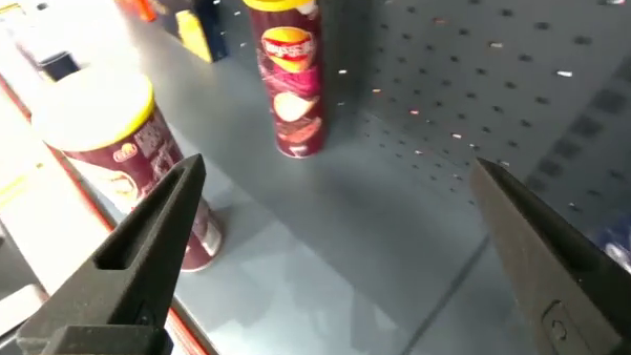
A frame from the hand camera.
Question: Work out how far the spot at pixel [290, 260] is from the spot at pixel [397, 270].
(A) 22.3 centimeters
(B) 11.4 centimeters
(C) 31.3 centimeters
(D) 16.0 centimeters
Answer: B

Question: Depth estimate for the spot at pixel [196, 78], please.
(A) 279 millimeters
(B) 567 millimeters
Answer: B

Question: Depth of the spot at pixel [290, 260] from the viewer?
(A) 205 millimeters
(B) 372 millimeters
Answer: B

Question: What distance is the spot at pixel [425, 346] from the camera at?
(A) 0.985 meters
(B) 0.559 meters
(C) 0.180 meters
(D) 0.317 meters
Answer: D

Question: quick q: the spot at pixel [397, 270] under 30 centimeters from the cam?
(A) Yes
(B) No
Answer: B

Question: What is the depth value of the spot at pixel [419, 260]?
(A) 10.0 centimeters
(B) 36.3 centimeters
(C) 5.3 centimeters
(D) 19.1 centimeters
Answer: B

